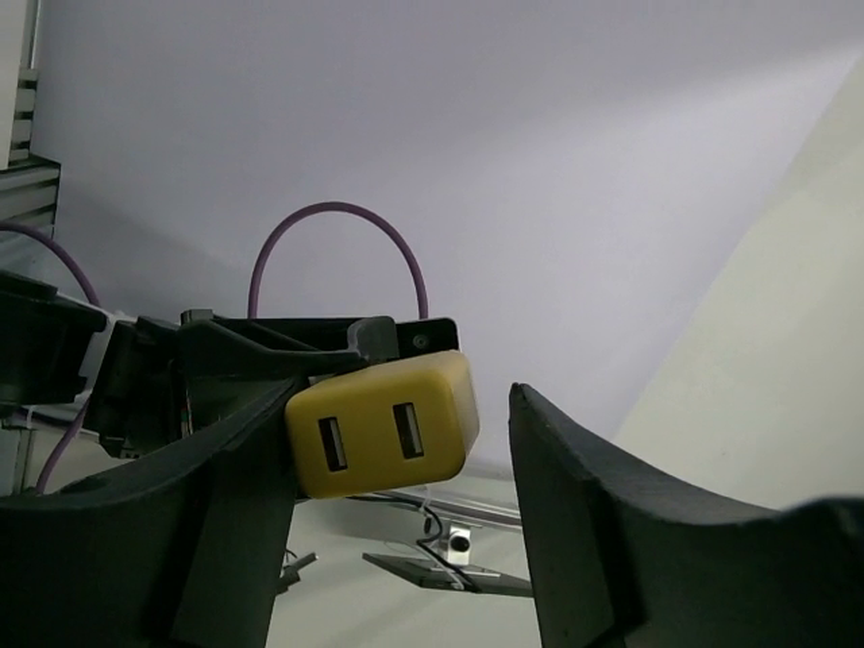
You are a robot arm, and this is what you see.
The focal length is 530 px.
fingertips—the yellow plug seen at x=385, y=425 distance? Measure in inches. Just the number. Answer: 1.3
